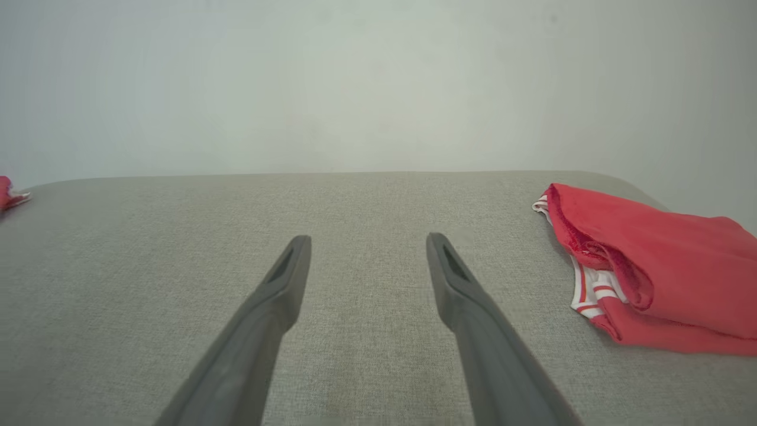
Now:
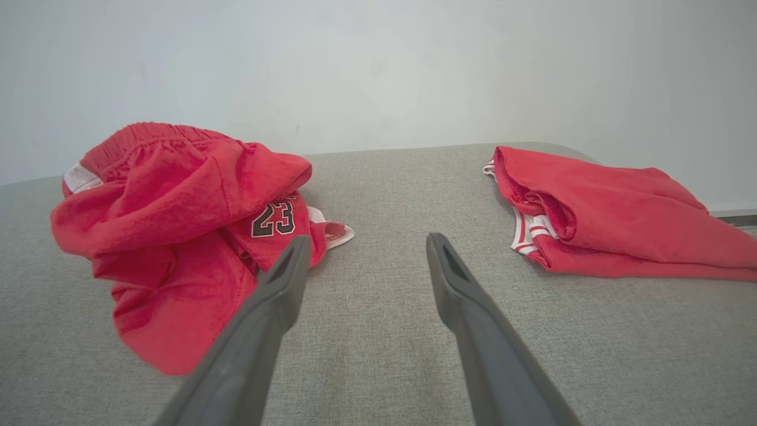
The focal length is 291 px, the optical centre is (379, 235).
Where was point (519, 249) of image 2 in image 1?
[581, 311]
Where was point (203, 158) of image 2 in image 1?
moved
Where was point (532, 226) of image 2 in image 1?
[597, 285]
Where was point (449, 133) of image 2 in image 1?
[489, 155]
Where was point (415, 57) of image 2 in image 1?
[460, 77]
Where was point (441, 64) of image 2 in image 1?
[487, 85]
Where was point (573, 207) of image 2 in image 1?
[645, 268]
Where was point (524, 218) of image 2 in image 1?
[583, 270]
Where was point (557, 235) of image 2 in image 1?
[627, 300]
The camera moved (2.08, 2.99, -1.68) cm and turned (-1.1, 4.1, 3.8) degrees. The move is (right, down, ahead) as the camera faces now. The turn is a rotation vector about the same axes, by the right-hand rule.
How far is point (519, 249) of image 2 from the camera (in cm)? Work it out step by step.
Match in image 1: (581, 311)
Lens distortion: small
Corrected for the turn = (581, 311) rotated by (1.1, -4.1, -3.8) degrees = (555, 290)
Shift in y = 290 - 249 = 41 px
Pixels from centre = 290 - 235 = 55 px
Depth = (focal length * move down - pixels from centre * move ahead) / shift = (291 * 2.99 - 55 * (-1.68)) / 41 = (870.09 - (-92.4)) / 41 = 962.49 / 41 = 23.5 cm
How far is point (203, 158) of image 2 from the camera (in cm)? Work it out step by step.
Match in image 1: it moved, so can't triangulate
Estimated depth: about 18.9 cm
